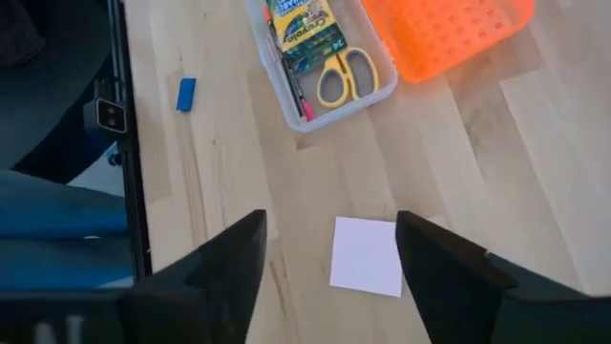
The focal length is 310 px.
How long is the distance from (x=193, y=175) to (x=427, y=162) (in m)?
0.297

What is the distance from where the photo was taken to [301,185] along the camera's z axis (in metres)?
0.374

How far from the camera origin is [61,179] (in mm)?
893

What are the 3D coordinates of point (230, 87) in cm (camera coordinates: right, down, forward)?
(-10.1, -11.6, 42.5)

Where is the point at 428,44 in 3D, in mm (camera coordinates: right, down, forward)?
(142, -145, 351)

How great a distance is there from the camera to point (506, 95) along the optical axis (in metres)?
0.326

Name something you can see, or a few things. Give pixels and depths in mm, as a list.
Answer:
- yellow-handled scissors (346,74): 368 mm

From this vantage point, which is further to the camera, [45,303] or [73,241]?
[73,241]

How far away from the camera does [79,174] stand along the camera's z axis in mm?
930

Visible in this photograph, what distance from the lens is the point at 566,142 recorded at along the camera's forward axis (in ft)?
0.995

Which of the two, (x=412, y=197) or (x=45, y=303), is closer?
(x=45, y=303)

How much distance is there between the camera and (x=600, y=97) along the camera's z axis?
302mm

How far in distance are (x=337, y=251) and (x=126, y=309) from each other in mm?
324

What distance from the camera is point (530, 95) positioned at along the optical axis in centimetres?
32.0

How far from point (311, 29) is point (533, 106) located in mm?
252

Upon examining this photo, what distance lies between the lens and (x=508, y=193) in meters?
0.310

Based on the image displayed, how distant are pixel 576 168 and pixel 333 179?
0.240 meters

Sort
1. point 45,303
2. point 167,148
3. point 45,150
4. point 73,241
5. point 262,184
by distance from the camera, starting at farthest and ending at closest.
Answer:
point 73,241 > point 45,150 > point 167,148 > point 262,184 > point 45,303
